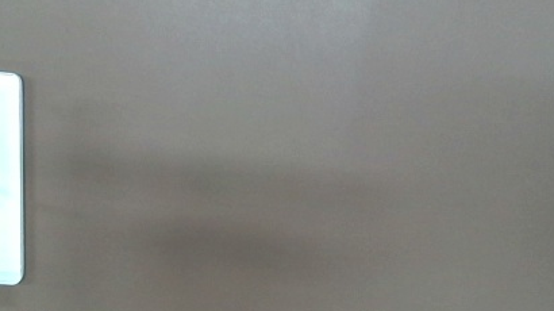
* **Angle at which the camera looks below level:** 77 deg
